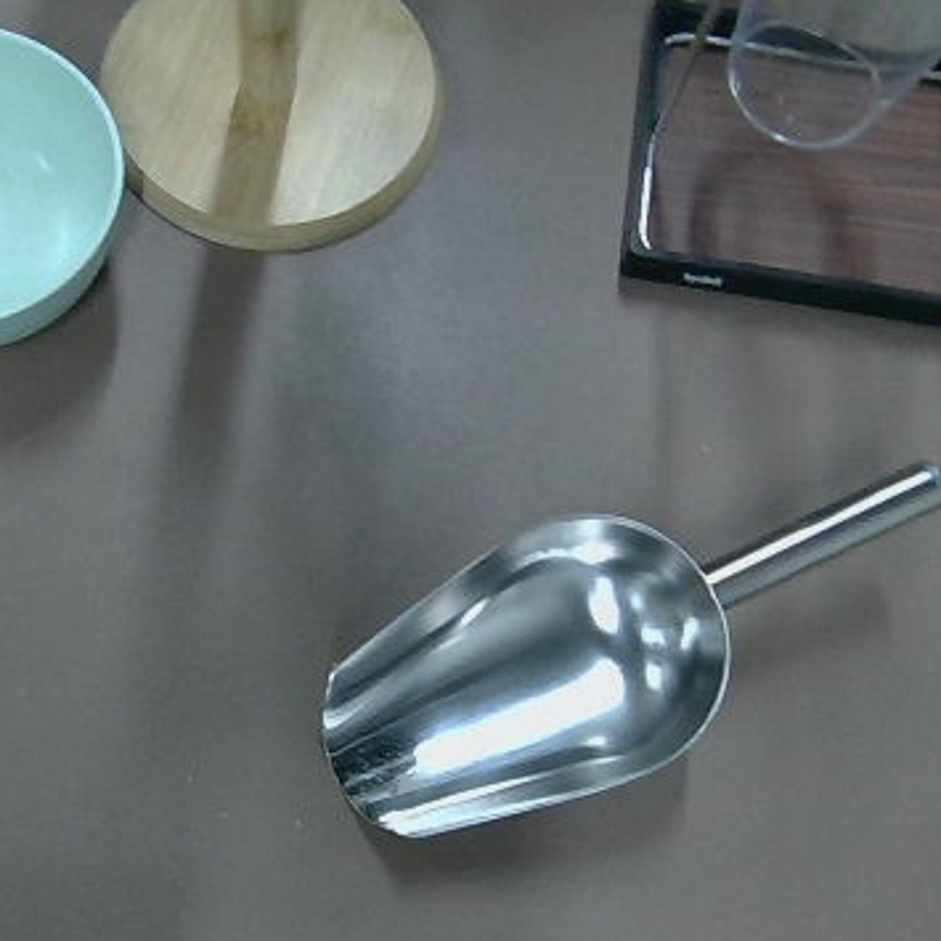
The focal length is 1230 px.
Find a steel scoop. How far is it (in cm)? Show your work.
Location: (531, 674)
Endpoints: (605, 514), (675, 759)
Apparent size = sqrt((675 - 605)^2 + (759 - 514)^2) = 255 px
Actual size ≈ 9.1 cm
Depth = focal length * actual size / apparent size = 1230 * 9.1 / 255 = 43.9 cm
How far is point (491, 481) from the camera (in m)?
0.491
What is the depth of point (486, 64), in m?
0.543
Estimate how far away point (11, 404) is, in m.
0.495
